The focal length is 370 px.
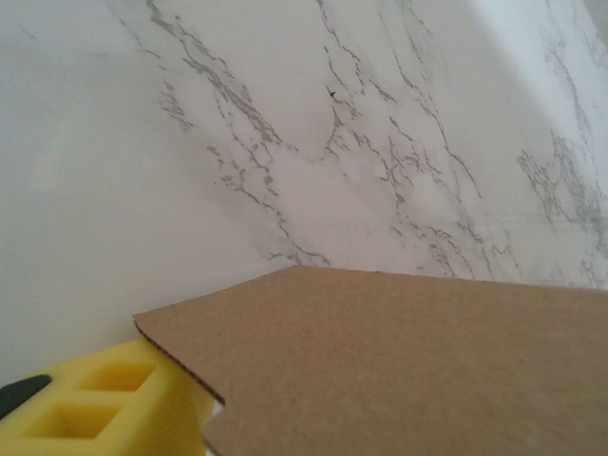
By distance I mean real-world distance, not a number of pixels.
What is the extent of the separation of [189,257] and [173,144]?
0.029 m

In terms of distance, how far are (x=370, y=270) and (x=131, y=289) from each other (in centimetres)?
8.2

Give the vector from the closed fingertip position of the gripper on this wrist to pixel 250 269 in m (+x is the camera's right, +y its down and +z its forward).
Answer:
(-0.016, -0.017, 0.012)

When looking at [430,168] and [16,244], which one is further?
[430,168]

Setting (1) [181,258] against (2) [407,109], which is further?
(2) [407,109]

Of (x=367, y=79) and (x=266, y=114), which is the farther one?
(x=367, y=79)

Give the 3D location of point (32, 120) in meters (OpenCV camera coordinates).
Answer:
(-0.057, -0.022, 0.077)

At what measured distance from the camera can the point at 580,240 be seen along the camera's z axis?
0.888 ft

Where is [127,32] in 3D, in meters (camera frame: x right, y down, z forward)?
(-0.042, -0.047, 0.089)

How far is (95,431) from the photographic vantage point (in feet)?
0.200

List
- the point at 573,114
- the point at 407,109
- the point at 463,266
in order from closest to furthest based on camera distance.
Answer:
the point at 407,109 → the point at 463,266 → the point at 573,114

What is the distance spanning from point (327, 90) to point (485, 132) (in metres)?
0.108

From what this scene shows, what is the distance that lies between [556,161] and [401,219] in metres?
0.169

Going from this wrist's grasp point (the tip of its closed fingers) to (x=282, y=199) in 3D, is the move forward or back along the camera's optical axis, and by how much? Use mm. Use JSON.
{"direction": "forward", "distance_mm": 19}

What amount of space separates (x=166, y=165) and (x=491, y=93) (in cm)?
17.8

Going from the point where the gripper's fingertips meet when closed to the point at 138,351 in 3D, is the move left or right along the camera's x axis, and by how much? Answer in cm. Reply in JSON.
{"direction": "left", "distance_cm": 3.4}

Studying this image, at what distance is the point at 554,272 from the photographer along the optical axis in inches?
9.41

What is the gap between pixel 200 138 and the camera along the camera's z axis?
0.099 metres

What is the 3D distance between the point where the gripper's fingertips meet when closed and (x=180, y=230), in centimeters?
4.3

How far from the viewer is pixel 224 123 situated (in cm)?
10.4

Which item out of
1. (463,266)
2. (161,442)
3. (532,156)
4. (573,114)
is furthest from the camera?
(573,114)

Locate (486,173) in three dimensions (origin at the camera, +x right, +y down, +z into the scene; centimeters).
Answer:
(9.5, -2.7, 19.0)

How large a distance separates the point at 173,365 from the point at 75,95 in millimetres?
62

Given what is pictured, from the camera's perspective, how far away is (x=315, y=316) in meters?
0.075

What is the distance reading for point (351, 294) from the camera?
0.278 ft

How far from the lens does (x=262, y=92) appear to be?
11.1 centimetres

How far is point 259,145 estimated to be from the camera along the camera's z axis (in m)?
0.110
